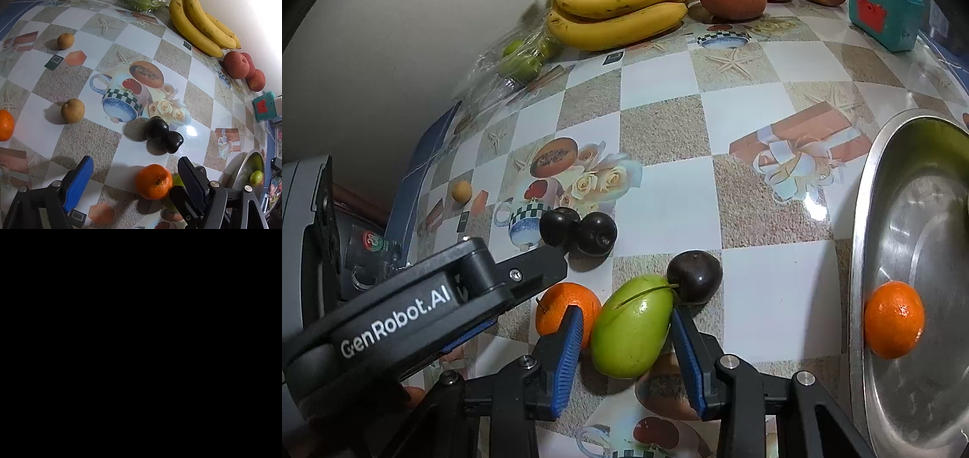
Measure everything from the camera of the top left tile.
pixel <77, 159> further than 26 cm from cam
1. No
2. Yes
1. No

pixel <187, 30> further than 9.2 cm from cam
1. Yes
2. No
1. Yes

pixel <45, 104> further than 24 cm from cam
1. Yes
2. No
2. No

pixel <225, 70> further than 10 cm from cam
1. No
2. Yes
2. Yes

pixel <224, 115> further than 31 cm from cam
1. No
2. Yes
1. No

pixel <181, 42> further than 50 cm from cam
1. Yes
2. No
2. No

How much distance lies between pixel <152, 219> and pixel <225, 70>, point to point?
1. 35.3 cm
2. 16.4 cm
1. 35.3 cm

